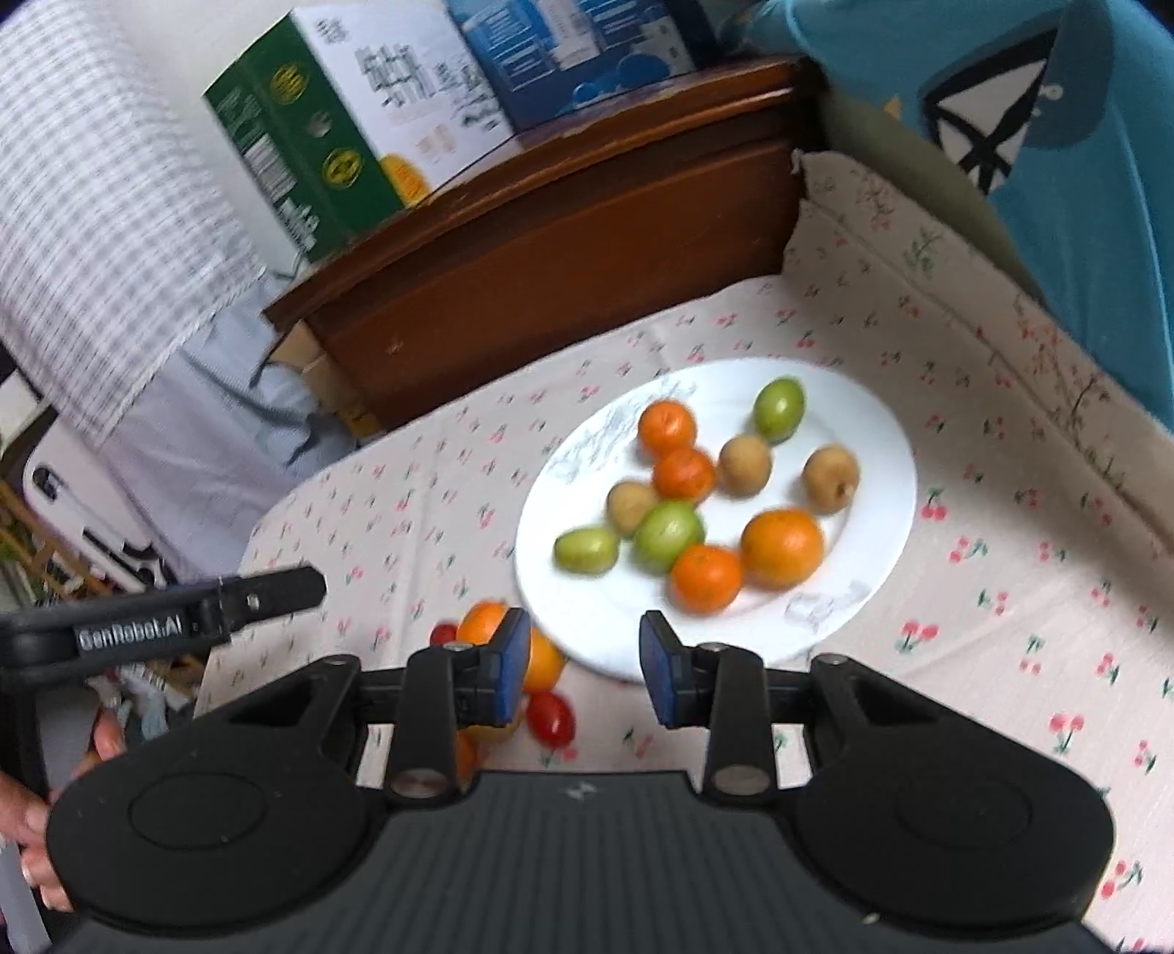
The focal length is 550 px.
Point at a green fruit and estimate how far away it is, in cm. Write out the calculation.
Position in the image: (780, 405)
Endpoints: (758, 394), (800, 422)
Size in pixels = √((800 − 758)² + (422 − 394)²) = 50 px
Real size ≈ 2.6 cm
Distance from the camera = focal length × real size ÷ size in pixels = 550 × 2.6 ÷ 50 = 28.6 cm
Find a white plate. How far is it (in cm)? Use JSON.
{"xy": [588, 614], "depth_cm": 24.7}
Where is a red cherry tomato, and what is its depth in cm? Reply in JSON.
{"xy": [548, 713], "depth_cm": 21.7}
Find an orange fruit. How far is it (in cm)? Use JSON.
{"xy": [780, 541], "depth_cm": 20.4}
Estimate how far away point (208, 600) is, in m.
0.151
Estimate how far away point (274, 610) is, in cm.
18.3
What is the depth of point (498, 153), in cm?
42.0
